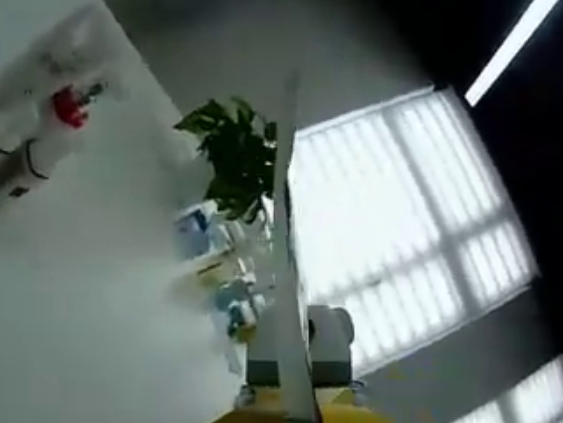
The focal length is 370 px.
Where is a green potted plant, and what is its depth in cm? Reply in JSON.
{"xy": [235, 136], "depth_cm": 101.3}
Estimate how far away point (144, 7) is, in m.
2.603
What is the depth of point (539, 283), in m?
2.462
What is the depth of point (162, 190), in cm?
87.5
